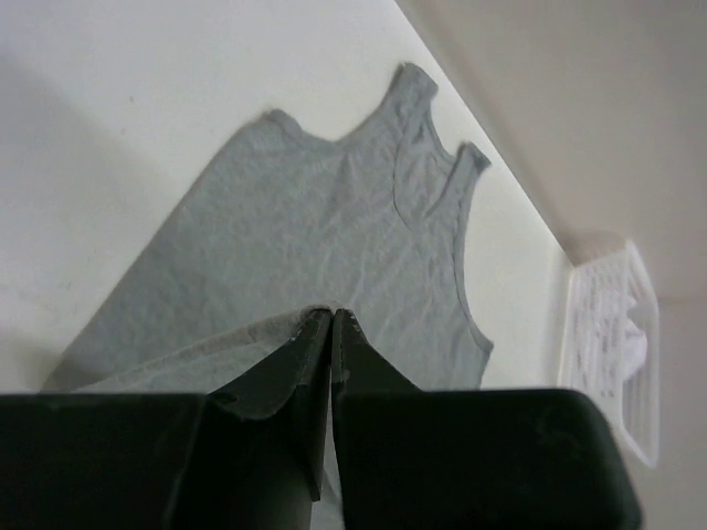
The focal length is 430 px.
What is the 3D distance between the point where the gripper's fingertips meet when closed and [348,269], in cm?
26.3

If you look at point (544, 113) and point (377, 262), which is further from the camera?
point (544, 113)

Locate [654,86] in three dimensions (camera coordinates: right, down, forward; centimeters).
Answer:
(38.6, -23.0, 53.2)

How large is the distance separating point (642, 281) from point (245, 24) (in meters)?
0.859

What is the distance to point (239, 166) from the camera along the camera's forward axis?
0.340 m

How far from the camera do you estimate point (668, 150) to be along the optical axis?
0.600 m

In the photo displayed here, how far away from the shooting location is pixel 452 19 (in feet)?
1.790

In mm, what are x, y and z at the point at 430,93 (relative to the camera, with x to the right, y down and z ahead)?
(107, -224, 540)

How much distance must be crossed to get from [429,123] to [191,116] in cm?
31.4

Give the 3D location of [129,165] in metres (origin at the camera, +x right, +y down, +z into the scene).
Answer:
(-0.142, -0.070, 0.283)

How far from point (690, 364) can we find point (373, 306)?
29.48 inches

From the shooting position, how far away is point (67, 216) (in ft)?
0.838

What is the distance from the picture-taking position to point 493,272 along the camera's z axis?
0.609 meters

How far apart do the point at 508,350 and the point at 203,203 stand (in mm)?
483

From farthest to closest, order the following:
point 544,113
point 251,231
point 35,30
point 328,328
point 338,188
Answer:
1. point 544,113
2. point 338,188
3. point 251,231
4. point 35,30
5. point 328,328

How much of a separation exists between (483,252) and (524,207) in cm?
17.0

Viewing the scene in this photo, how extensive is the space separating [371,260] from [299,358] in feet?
1.121

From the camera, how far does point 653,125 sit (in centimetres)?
57.5

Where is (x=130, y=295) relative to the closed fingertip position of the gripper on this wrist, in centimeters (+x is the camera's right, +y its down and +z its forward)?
(-13.3, -0.1, 12.6)

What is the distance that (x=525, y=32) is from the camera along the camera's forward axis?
530mm

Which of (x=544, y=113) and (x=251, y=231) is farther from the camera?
(x=544, y=113)

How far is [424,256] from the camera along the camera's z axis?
49.8 cm

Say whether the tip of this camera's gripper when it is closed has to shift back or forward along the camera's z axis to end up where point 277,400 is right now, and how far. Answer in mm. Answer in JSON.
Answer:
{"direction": "back", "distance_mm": 77}

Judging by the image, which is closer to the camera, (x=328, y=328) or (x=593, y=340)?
(x=328, y=328)

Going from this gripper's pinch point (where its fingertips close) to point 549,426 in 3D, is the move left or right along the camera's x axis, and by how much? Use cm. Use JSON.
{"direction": "right", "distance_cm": 2.0}

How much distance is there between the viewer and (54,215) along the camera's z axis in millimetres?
250

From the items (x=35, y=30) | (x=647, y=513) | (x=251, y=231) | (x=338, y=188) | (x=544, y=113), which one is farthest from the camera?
(x=647, y=513)
